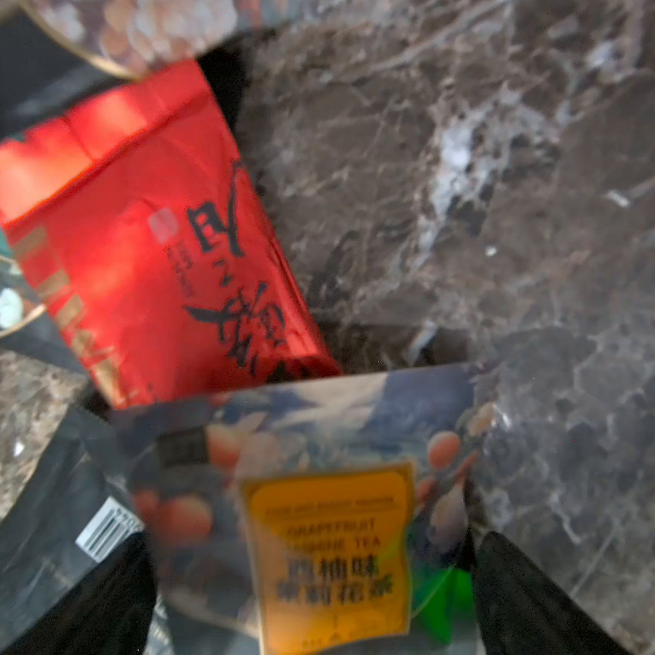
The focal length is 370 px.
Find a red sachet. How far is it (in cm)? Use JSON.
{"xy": [120, 201], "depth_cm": 7.4}
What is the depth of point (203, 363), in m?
0.08
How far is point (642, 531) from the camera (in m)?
0.09
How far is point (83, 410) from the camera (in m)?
0.10
